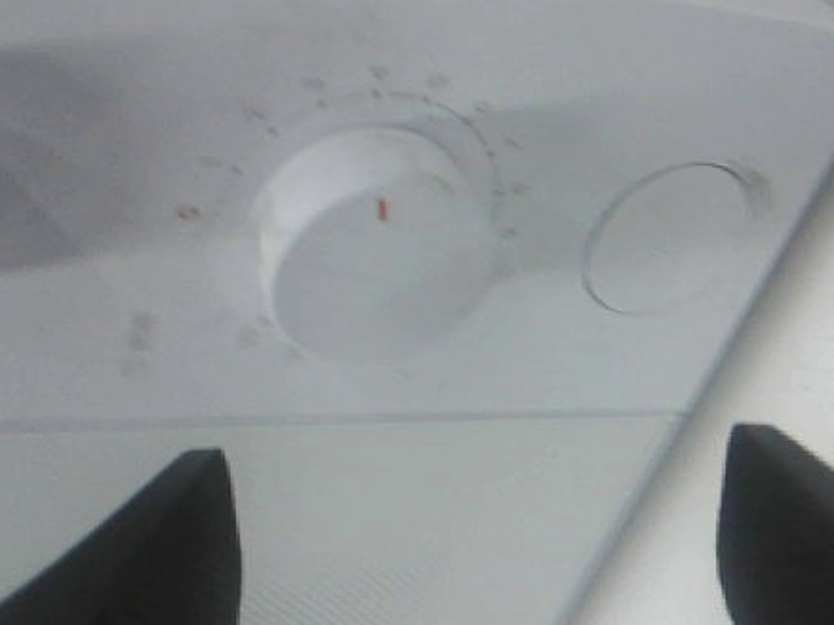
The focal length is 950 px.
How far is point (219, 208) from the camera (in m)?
0.15
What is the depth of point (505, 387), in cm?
19.6
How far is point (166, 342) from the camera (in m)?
0.16
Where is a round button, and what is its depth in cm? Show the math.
Location: (676, 237)
Edge pixels: (602, 304), (734, 172)
Span in the image = sqrt((734 - 602)**2 + (304 - 172)**2) = 187 px
Real span ~ 3.6 cm
Distance = focal length * real span / span in the image = 950 * 3.6 / 187 = 18.3 cm
